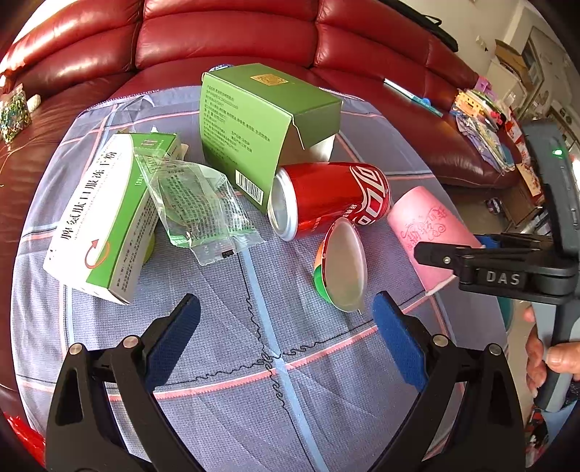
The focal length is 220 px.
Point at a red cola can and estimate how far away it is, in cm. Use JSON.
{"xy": [326, 198], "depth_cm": 14.7}
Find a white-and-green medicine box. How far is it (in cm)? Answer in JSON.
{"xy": [101, 217], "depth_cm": 10.9}
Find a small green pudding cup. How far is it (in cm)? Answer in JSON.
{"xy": [340, 264], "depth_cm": 15.2}
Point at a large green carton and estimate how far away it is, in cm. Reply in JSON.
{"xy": [253, 123], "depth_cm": 13.1}
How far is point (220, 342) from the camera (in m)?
0.13
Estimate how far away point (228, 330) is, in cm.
13.5
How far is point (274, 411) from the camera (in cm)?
11.2
